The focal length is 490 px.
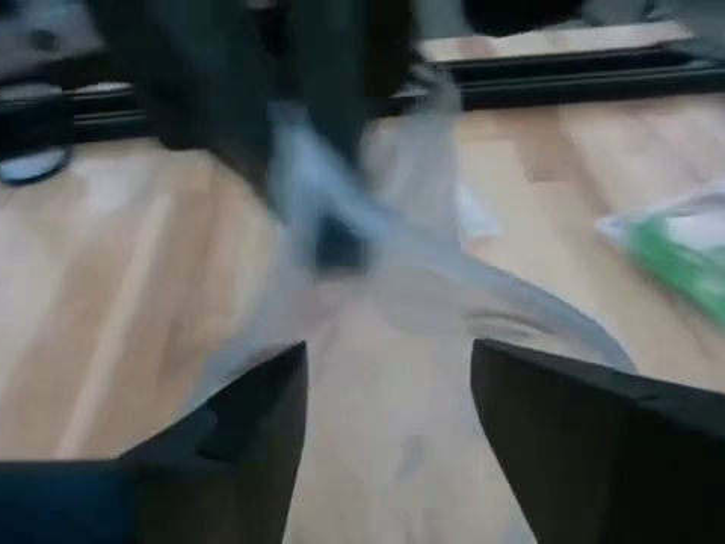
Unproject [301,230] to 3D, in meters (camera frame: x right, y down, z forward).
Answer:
(-0.009, -0.006, 0.068)

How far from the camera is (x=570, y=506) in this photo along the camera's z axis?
7.1 centimetres

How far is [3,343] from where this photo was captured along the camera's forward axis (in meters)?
0.297

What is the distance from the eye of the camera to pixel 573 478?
2.76 inches

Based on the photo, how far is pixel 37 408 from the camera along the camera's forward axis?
0.866 ft

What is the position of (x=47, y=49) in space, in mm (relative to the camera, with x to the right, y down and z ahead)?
(-73, -52, 110)

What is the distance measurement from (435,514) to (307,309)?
0.463 ft

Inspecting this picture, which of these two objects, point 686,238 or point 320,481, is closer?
point 320,481

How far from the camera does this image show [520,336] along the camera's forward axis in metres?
0.290

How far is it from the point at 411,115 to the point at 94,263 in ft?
1.028

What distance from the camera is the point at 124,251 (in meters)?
0.355

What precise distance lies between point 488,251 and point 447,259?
1.15 inches

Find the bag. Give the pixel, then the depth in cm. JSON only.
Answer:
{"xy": [431, 280], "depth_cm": 32.4}

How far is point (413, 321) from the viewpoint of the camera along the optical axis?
30.0 centimetres

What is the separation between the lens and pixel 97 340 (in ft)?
0.975

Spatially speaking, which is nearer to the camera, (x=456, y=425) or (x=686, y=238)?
(x=456, y=425)

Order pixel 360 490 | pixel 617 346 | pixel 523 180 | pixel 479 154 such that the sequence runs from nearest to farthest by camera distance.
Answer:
pixel 360 490
pixel 617 346
pixel 523 180
pixel 479 154
